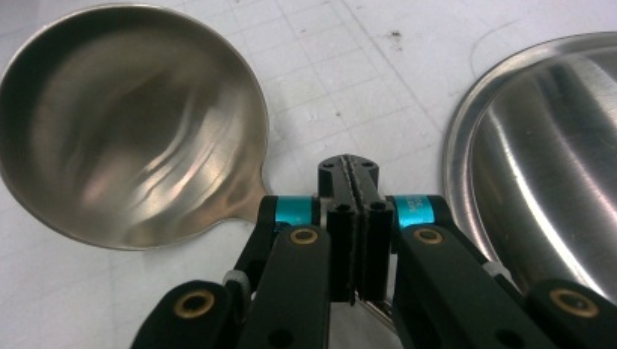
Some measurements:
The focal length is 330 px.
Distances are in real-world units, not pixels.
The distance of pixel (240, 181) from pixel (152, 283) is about 43mm.
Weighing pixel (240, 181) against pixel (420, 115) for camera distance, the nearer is pixel (240, 181).
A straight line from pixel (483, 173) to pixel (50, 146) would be 128mm long.
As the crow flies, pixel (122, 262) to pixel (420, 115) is 118mm.
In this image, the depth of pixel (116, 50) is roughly 91mm.
